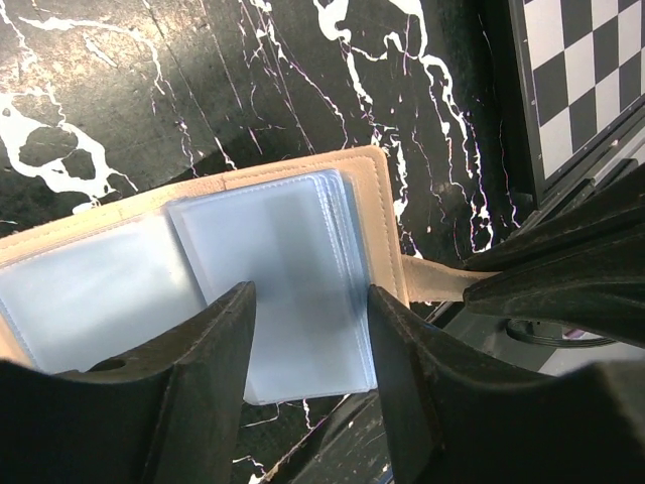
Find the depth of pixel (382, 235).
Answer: 5.5 inches
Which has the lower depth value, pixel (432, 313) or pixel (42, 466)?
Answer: pixel (42, 466)
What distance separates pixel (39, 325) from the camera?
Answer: 5.2 inches
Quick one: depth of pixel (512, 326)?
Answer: 12.2 inches
